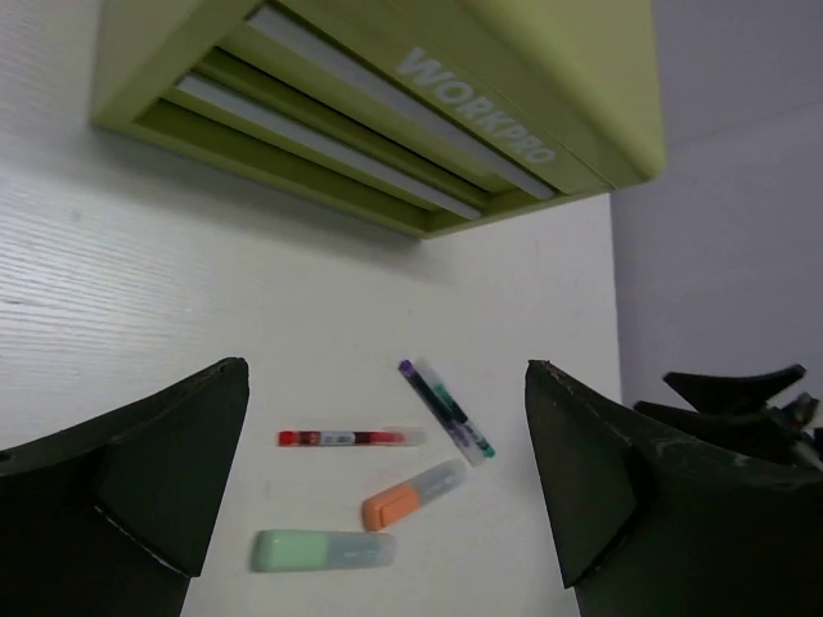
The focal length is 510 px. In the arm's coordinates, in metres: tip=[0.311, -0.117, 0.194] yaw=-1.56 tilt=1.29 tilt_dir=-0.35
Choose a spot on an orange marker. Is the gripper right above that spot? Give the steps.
Orange marker: at (392, 504)
Spot straight below the gripper: (127, 394)
Error right in the image ≈ 0.192 m
Error up in the image ≈ -0.071 m
Image right, in the arm's axes = (cos(yaw), sin(yaw)) = (cos(-1.56), sin(-1.56)) = (0.011, -1.000)
Image up, in the arm's axes = (-sin(yaw), cos(yaw)) = (1.000, 0.011)
Move = error right × image right + error up × image up = 0.192 × (0.011, -1.000) + (-0.071) × (1.000, 0.011) = (-0.069, -0.193) m
Goal = tip + move = (0.311, -0.117) + (-0.069, -0.193) = (0.242, -0.310) m
Distance to move = √((-0.069)² + (-0.193)²) = 0.205 m
Lined up (within 0.02 m)? 0.205 ≥ 0.02, so no
